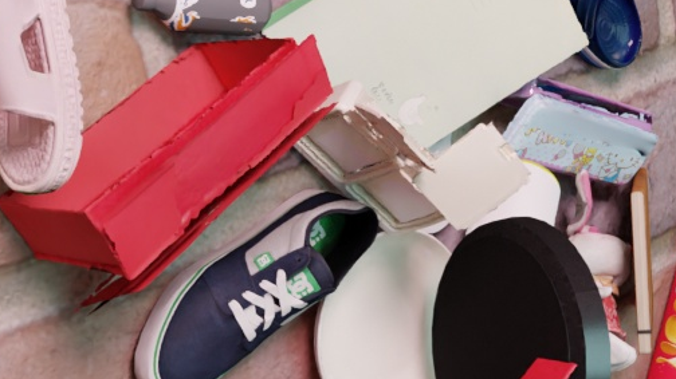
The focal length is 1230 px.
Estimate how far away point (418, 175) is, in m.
0.95
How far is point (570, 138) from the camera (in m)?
1.20
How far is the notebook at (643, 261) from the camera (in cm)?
130.2
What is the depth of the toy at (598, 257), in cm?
124.4
